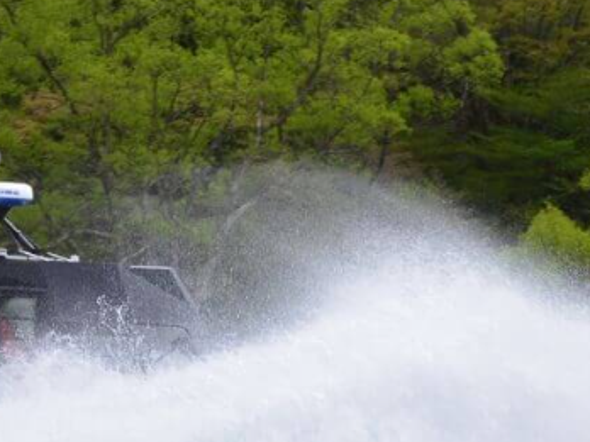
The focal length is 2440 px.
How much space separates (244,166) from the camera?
48801 millimetres

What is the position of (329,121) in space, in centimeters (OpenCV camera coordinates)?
(71, -205, 5009)

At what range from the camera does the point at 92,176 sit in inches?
1928

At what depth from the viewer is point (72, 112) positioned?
48980 mm

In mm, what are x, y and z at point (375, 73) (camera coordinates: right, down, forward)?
(1773, -3253, 53878)

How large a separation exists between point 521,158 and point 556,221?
7528mm

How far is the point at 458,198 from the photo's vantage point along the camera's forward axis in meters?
54.7

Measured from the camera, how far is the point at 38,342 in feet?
79.0

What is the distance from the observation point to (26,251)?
2513 centimetres

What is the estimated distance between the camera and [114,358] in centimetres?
2404

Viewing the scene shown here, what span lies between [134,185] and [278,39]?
4.69m

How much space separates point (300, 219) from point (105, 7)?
617 centimetres

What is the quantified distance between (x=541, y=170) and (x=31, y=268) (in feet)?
114

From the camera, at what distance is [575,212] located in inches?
2264

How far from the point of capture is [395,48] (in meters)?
50.1

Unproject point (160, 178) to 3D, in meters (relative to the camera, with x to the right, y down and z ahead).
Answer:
(-2.69, -0.85, 48.80)
